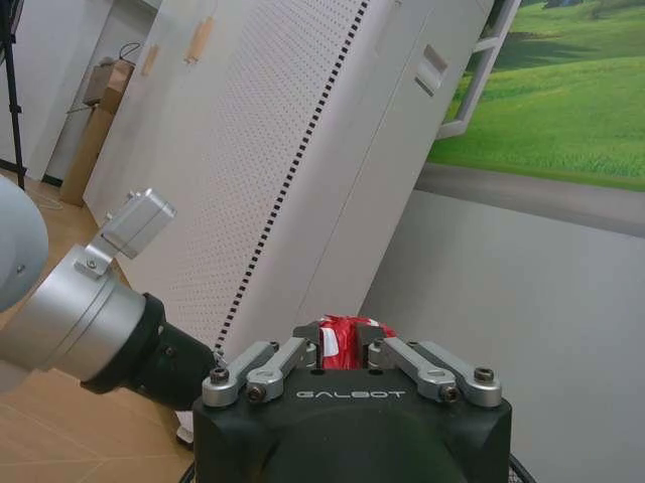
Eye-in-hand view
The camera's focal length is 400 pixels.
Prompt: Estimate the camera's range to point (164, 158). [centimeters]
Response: 128.7 cm.

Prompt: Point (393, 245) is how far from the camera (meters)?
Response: 1.135 m.

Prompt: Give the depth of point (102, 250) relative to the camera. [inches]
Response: 9.4 in.

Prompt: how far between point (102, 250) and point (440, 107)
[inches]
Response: 29.1 in.

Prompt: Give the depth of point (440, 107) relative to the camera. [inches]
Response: 31.6 in.

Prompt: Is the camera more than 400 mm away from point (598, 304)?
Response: Yep.

